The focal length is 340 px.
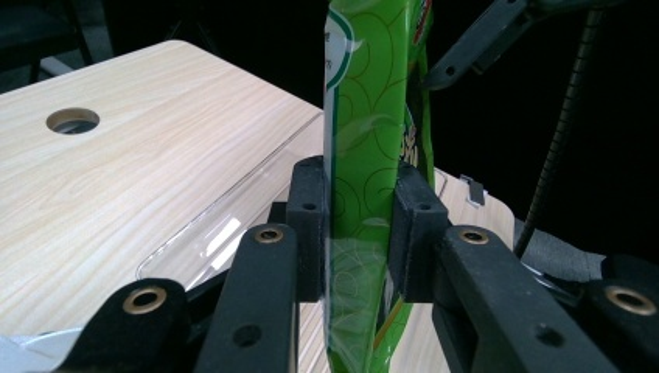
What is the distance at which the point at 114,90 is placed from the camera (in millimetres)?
430

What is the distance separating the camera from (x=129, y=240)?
300 millimetres

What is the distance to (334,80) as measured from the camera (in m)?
0.083

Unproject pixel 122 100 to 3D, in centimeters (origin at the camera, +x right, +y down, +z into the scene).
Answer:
(-26.1, -10.9, 42.2)

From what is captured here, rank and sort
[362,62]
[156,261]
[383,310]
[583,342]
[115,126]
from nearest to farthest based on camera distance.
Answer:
[583,342], [362,62], [383,310], [156,261], [115,126]

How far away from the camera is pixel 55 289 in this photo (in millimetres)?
257

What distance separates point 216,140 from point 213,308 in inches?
14.73

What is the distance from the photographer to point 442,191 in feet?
1.519

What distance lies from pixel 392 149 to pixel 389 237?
25mm

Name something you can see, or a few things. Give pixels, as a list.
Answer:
- film (366, 193)

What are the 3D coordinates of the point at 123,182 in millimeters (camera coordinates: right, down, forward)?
(-208, -4, 339)

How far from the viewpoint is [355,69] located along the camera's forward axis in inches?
3.19

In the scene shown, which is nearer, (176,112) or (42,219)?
(42,219)

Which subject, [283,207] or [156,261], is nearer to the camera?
[283,207]

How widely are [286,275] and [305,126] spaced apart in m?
0.426

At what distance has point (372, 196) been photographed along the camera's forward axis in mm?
91

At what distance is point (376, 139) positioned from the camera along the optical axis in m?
0.086

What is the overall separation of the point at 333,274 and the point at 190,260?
238mm
